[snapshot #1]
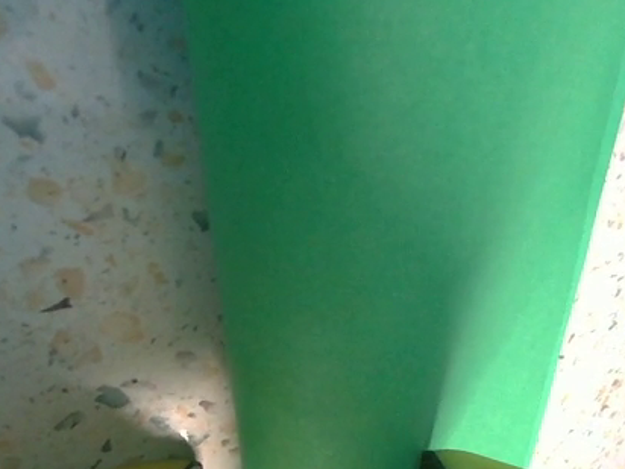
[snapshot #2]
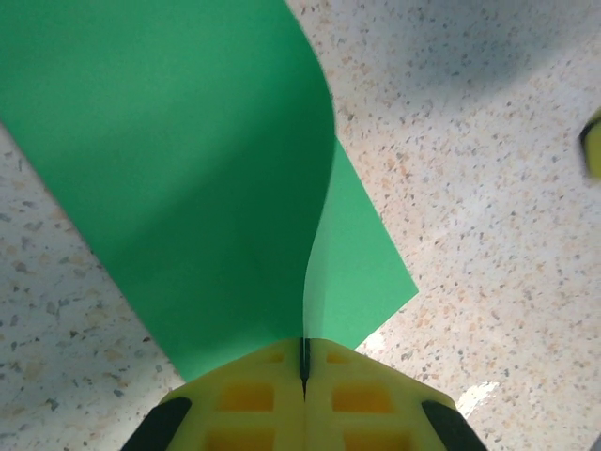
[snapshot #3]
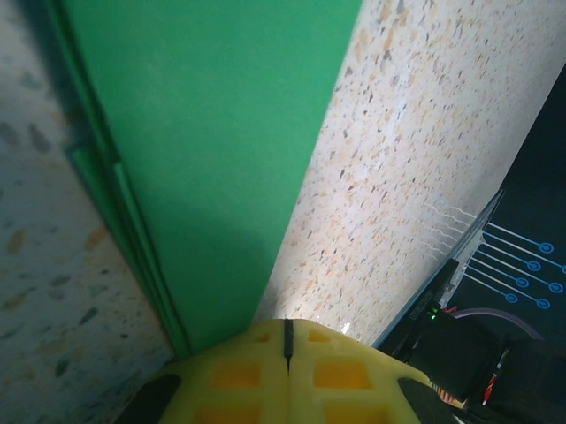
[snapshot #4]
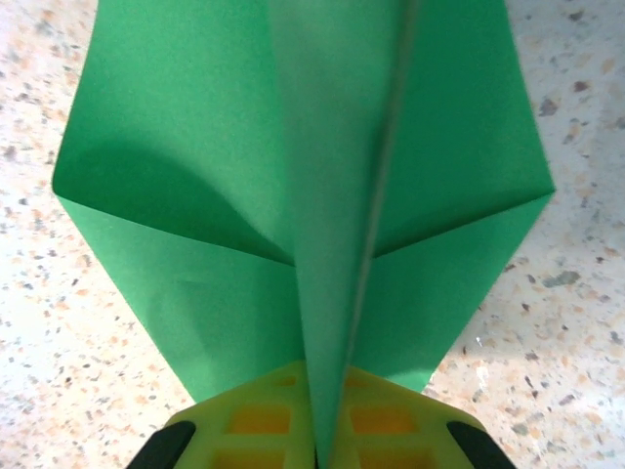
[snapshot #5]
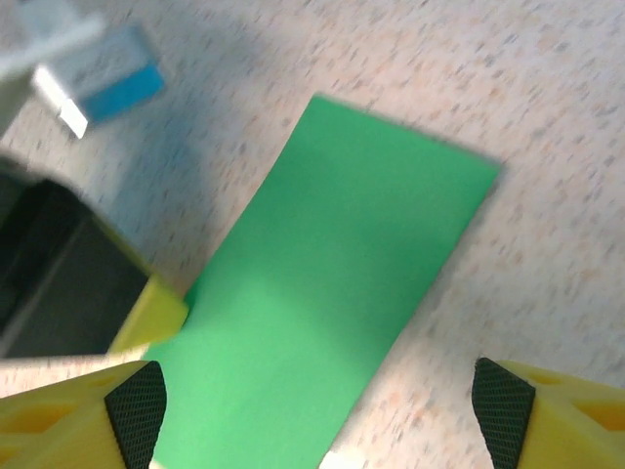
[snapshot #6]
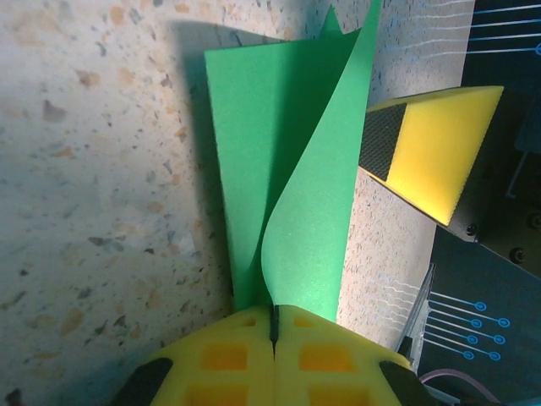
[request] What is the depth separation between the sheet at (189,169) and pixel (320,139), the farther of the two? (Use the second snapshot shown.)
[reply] 0.020 metres
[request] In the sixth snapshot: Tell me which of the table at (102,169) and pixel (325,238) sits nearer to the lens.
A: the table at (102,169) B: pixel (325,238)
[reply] A
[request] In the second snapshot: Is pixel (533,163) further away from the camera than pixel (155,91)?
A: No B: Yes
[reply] B
